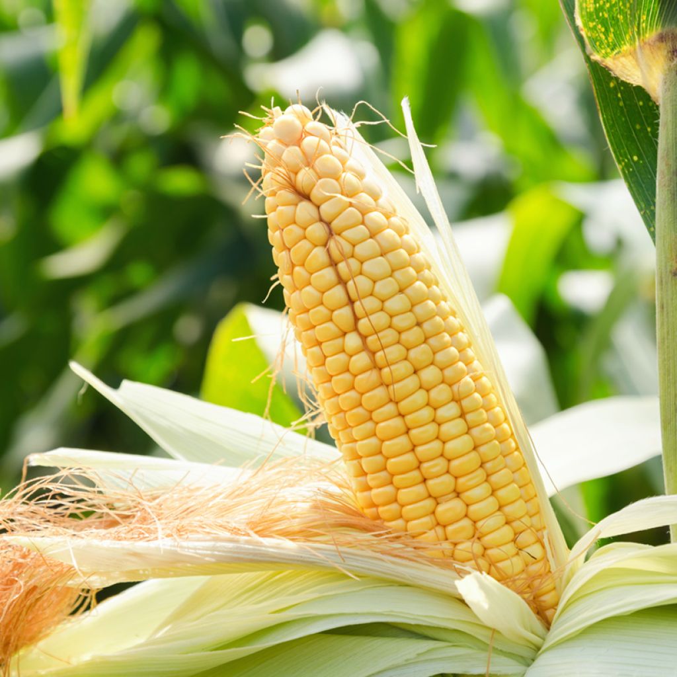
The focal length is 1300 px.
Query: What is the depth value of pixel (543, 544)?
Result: about 405 mm
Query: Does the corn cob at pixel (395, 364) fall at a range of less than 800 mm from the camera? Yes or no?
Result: yes
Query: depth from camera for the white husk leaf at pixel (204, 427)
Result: about 461 mm
